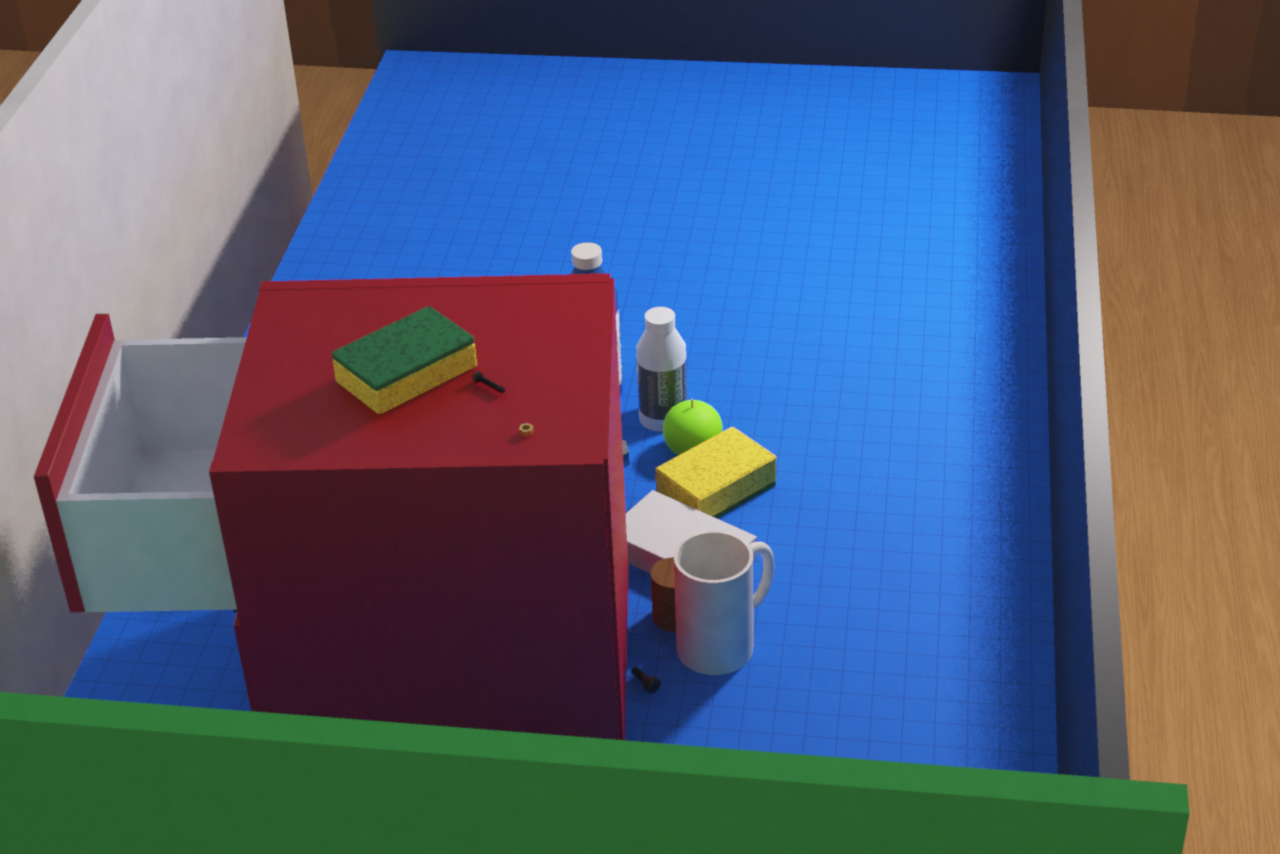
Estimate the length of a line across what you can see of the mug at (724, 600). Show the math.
Actual size: about 12.7 cm
Opposite edges: (724, 531), (724, 673)
Size in the image = 673 - 531 = 142 px
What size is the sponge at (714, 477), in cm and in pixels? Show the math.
Actual size: about 10.7 cm
Opposite edges: (675, 499), (766, 450)
Size in the image = sqrt((766 - 675)^2 + (499 - 450)^2) = 103 px
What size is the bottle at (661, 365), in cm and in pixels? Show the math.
Actual size: about 12.4 cm
Opposite edges: (659, 307), (663, 422)
Size in the image = sqrt((663 - 659)^2 + (422 - 307)^2) = 115 px
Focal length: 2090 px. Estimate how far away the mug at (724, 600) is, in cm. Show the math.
Distance = focal length * actual size / size in the image = 2090 * 12.7 / 142 = 186.9 cm
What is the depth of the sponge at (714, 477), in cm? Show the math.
Distance = focal length * actual size / size in the image = 2090 * 10.7 / 103 = 217.1 cm
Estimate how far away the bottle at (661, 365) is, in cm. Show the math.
Distance = focal length * actual size / size in the image = 2090 * 12.4 / 115 = 225.4 cm
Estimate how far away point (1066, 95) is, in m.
2.158
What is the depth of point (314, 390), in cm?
166.3
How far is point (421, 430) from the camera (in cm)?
161.7
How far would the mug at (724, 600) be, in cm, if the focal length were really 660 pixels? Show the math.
Distance = focal length * actual size / size in the image = 660 * 12.7 / 142 = 59.0 cm
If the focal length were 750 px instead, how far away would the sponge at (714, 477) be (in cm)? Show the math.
Distance = focal length * actual size / size in the image = 750 * 10.7 / 103 = 77.9 cm
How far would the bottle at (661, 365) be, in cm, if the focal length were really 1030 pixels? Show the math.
Distance = focal length * actual size / size in the image = 1030 * 12.4 / 115 = 111.1 cm
